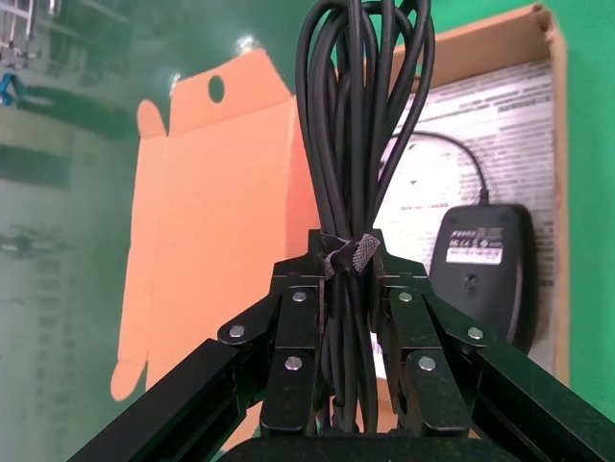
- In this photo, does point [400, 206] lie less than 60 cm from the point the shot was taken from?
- Yep
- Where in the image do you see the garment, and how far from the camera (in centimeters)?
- Garment not found
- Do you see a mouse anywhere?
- Yep
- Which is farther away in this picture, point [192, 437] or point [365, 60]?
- Point [365, 60]
